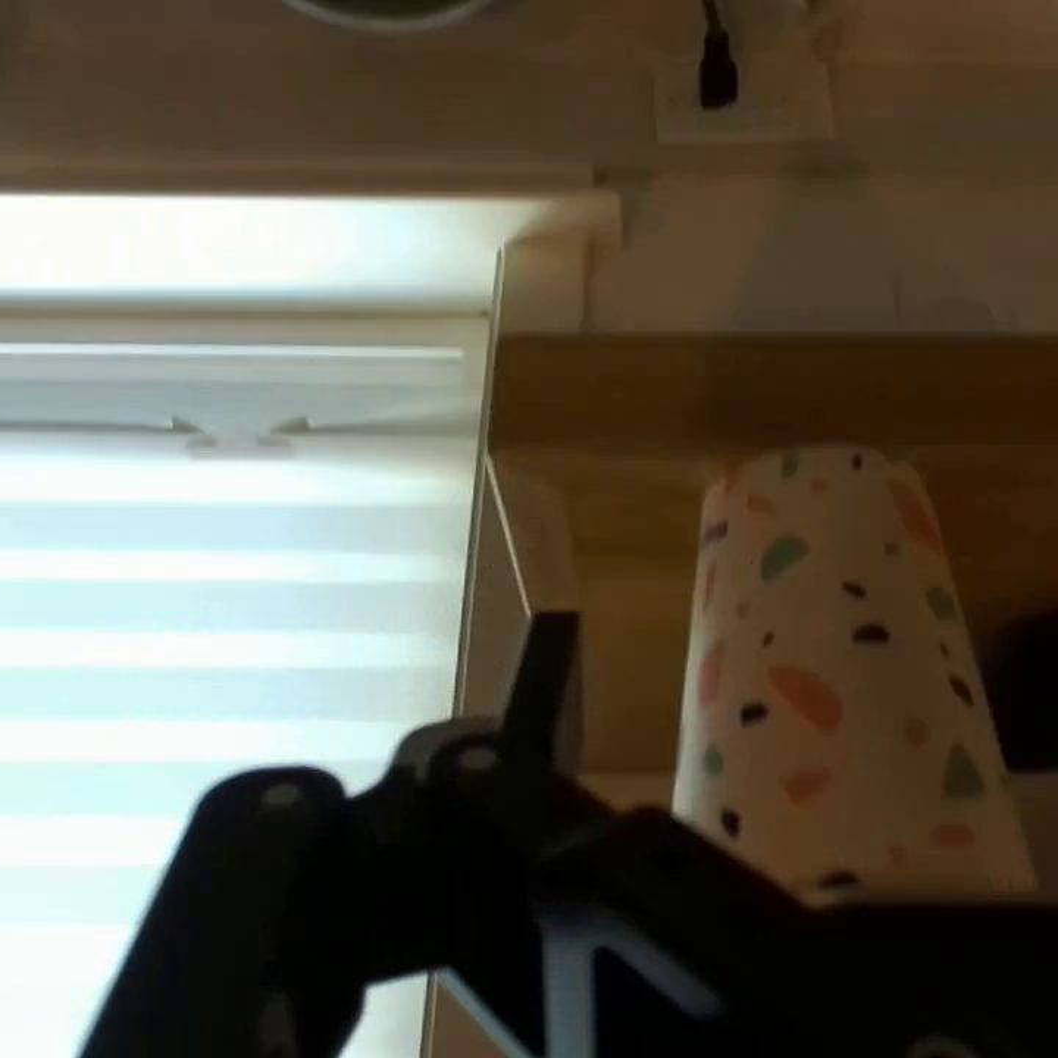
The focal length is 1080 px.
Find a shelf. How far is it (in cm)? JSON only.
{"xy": [1041, 390], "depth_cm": 27.8}
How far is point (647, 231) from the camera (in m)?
0.734
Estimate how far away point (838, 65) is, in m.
0.794
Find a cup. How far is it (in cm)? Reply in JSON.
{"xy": [835, 678], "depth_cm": 22.8}
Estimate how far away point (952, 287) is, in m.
0.717
